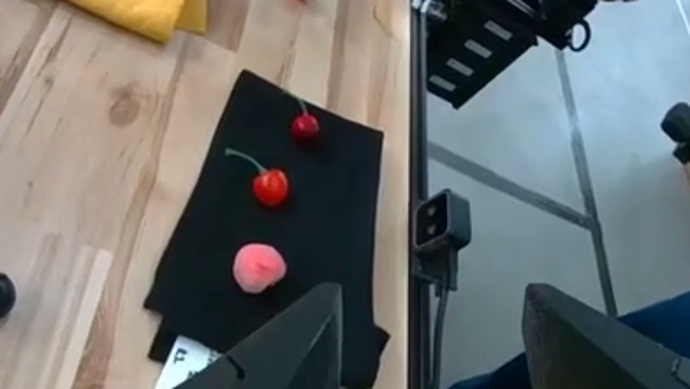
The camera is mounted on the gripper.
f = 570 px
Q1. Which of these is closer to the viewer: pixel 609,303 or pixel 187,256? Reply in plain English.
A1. The nearer to the camera, of pixel 609,303 and pixel 187,256, is pixel 187,256.

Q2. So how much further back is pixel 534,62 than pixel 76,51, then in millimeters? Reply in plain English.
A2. Behind pixel 76,51, at a greater camera distance, sits pixel 534,62, by 2327 mm.

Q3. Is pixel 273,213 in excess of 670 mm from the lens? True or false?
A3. false

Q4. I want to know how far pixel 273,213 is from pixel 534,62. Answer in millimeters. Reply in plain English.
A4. The actual distance between pixel 273,213 and pixel 534,62 is close to 2604 mm.

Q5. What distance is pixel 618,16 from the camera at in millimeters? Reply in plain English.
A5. Relative to the camera, pixel 618,16 sits at a depth of 3653 mm.

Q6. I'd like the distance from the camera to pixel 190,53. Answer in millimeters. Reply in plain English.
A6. From the lens, pixel 190,53 is about 482 mm away.

